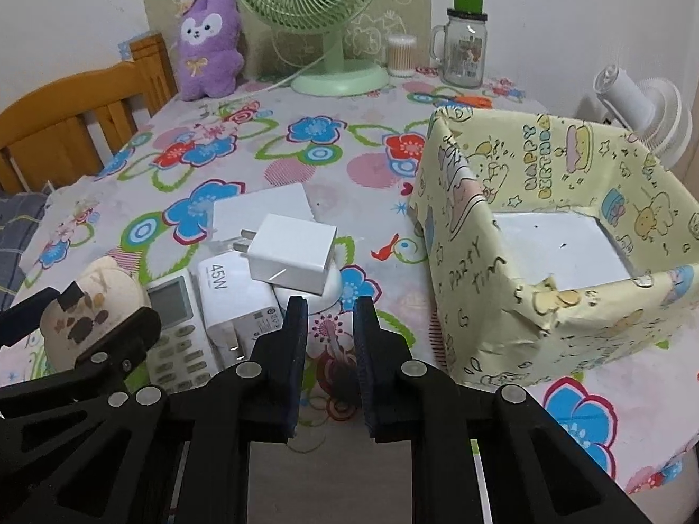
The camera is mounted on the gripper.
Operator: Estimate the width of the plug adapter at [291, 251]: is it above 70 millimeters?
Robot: no
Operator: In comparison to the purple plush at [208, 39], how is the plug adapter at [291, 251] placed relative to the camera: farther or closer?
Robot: closer
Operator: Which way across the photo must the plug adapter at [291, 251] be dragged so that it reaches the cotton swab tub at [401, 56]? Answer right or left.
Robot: right
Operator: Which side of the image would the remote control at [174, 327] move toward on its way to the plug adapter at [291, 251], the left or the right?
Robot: right
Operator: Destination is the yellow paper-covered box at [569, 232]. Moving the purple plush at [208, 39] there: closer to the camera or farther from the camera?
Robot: closer
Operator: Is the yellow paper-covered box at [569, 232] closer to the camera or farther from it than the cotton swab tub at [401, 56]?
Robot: closer
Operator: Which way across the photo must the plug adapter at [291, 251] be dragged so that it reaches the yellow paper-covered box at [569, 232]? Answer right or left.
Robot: right
